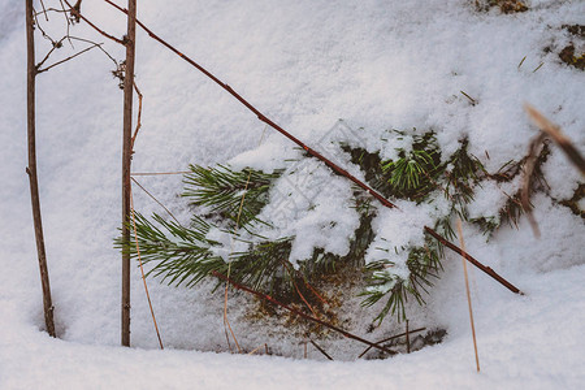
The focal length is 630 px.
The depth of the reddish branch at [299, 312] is 29.6 inches.
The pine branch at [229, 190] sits 29.3 inches from the camera.
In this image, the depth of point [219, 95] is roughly 33.0 inches.
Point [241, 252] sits 29.1 inches from the camera.
